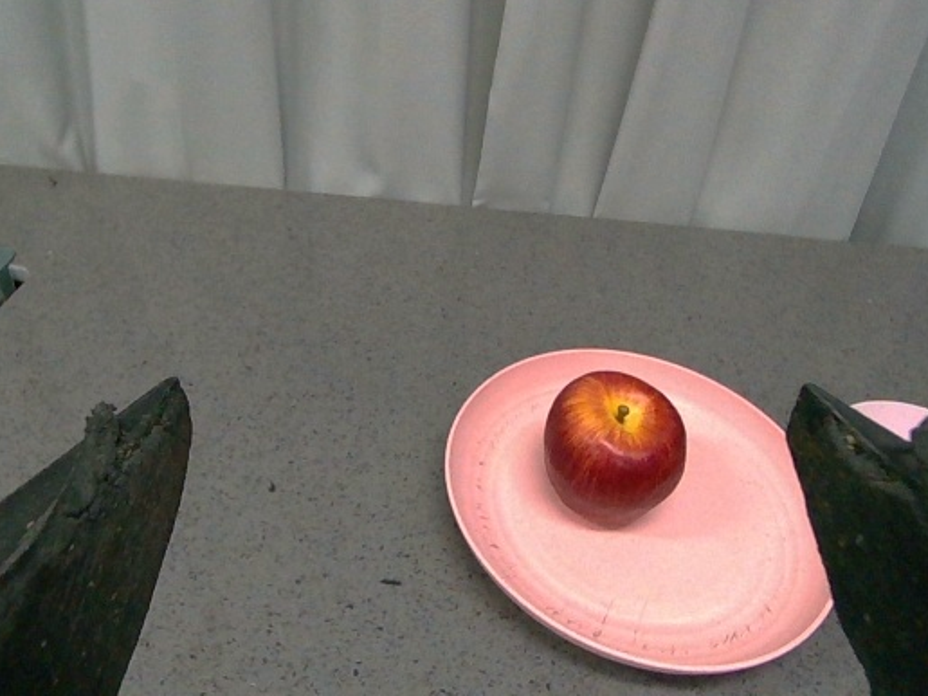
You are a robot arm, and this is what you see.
Input: If the arm reached for the image centre instead of the apple, which way would it need to shift to reach the apple, left or right?
Output: right
Input: Is a left pan the correct fix for the apple being off-centre?
Output: no
